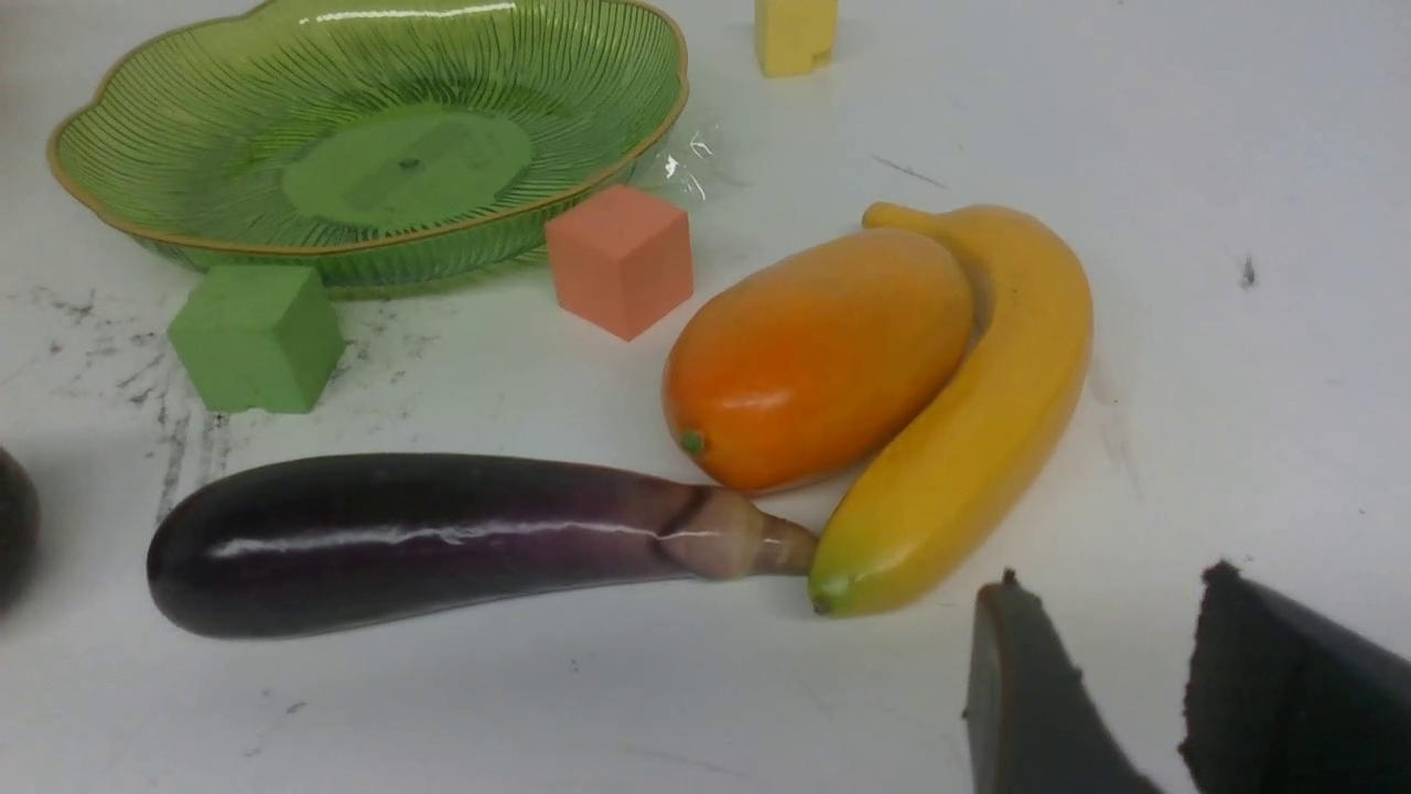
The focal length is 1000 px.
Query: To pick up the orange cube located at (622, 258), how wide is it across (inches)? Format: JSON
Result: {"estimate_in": 2.1}
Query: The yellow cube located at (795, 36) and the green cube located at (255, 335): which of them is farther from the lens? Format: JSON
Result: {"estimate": "yellow cube"}
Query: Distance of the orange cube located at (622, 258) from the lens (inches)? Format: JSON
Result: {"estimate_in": 12.8}
